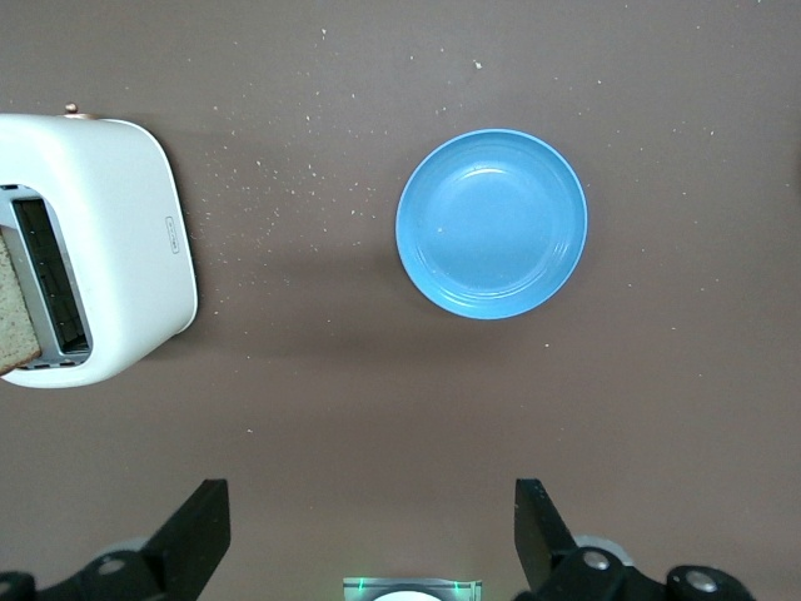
Prompt: Suppose a half-photo thumbnail must include the white toaster. Which half, left or right, should it show? Format: JSON
Response: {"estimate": "left"}

Prompt: If this photo were printed on thin paper and viewed from the front, which side would the white toaster be on, right or left? Format: JSON
Response: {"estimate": "left"}

